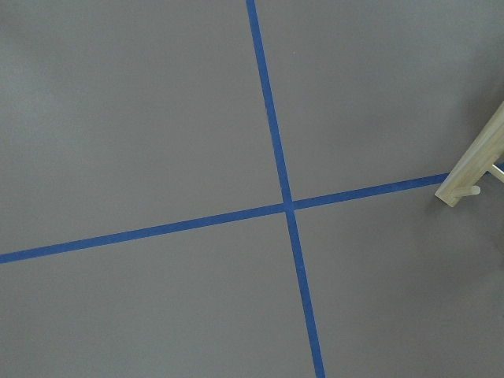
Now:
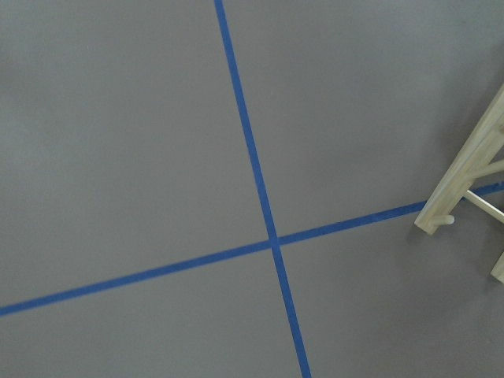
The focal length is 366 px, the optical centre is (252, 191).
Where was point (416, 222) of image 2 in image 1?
[436, 194]
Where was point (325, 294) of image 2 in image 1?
[338, 262]
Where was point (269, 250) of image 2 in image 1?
[283, 213]
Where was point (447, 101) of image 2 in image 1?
[477, 71]
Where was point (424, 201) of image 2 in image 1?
[447, 172]
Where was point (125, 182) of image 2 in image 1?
[137, 135]
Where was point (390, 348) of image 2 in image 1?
[400, 320]
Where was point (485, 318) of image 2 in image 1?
[499, 296]
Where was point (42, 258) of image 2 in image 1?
[47, 208]
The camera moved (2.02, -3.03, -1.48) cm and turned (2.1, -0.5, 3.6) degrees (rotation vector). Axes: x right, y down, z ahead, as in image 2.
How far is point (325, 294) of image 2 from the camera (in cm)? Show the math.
Same point in image 1: (338, 262)
Lens distortion: small
Corrected for the turn = (338, 262) rotated by (-2.1, 0.5, -3.6) degrees = (347, 270)
Shift in y = 270 - 294 = -24 px
Pixels from centre = 270 - 191 = 79 px
Depth = (focal length · move down - pixels from centre · move ahead) / shift = (366 · (-3.03) - 79 · (-1.48)) / (-24) = (-1108.98 - (-116.92)) / (-24) = -992.06 / (-24) = 41.3 cm
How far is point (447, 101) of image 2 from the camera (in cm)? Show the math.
Same point in image 1: (477, 71)
Lens distortion: small
Corrected for the turn = (477, 71) rotated by (-2.1, 0.5, -3.6) degrees = (471, 71)
Shift in y = 71 - 101 = -30 px
Pixels from centre = 71 - 191 = -120 px
Depth = (focal length · move down - pixels from centre · move ahead) / shift = (366 · (-3.03) - (-120) · (-1.48)) / (-30) = (-1108.98 - 177.6) / (-30) = -1286.58 / (-30) = 42.9 cm
